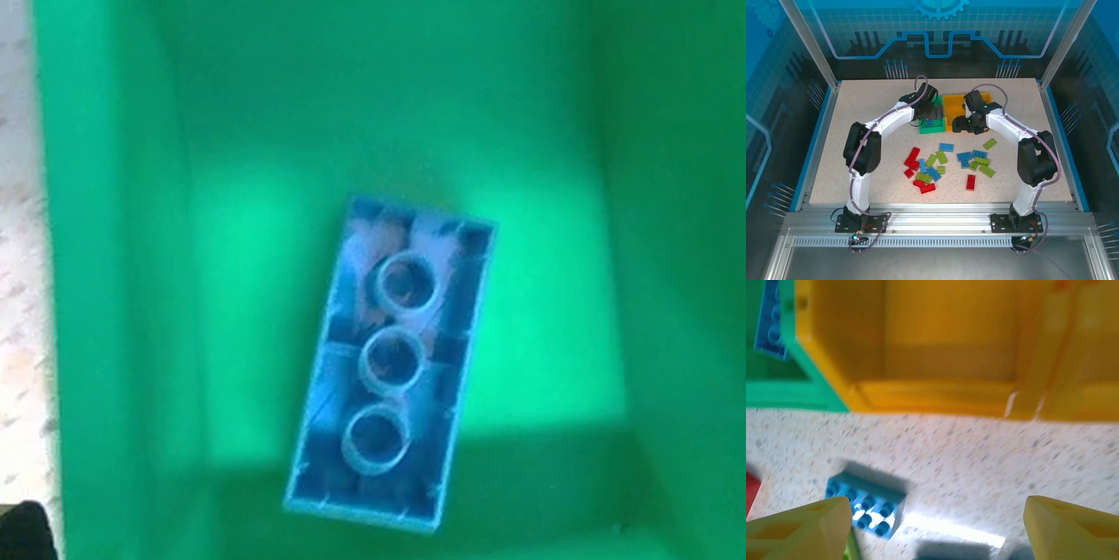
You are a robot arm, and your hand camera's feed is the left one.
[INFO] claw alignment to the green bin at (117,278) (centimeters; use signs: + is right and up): -4.2, 2.2
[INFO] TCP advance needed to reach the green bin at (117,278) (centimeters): 2.4
